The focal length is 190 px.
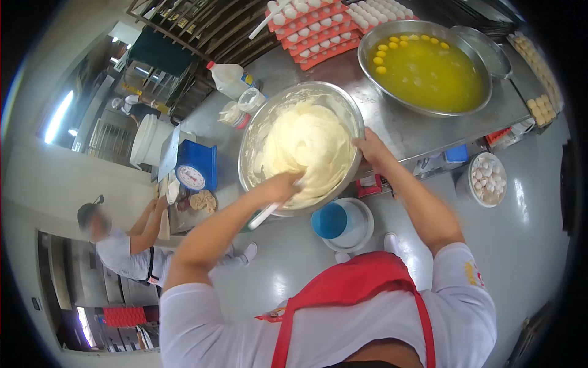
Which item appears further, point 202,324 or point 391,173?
point 391,173

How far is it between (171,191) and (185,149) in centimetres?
32.0

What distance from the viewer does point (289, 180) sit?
413 millimetres

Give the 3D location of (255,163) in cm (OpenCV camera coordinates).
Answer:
(-11.7, -8.6, 65.8)

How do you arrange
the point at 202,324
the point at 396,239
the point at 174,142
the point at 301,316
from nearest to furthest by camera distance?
the point at 202,324 → the point at 301,316 → the point at 174,142 → the point at 396,239

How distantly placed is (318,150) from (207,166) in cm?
59.9

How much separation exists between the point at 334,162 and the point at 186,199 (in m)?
0.904

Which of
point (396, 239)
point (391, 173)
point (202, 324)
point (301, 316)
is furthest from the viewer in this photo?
point (396, 239)

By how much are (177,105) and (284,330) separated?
1595mm

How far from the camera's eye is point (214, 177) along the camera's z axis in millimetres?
890

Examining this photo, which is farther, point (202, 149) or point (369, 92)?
point (202, 149)

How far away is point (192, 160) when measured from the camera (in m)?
0.821

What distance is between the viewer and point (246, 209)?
0.361 m

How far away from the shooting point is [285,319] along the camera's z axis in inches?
7.80

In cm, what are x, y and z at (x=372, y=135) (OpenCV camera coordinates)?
(19.1, -11.7, 38.6)

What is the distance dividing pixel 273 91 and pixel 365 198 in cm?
89.4

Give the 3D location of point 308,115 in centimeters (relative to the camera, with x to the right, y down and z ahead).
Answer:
(6.9, -24.5, 61.0)

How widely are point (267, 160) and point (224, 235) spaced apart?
1.274 feet

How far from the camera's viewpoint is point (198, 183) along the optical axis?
873 millimetres

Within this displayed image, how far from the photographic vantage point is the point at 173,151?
2.341 feet

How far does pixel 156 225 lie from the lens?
1.018 metres

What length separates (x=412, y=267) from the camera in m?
1.122

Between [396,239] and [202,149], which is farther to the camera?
[396,239]
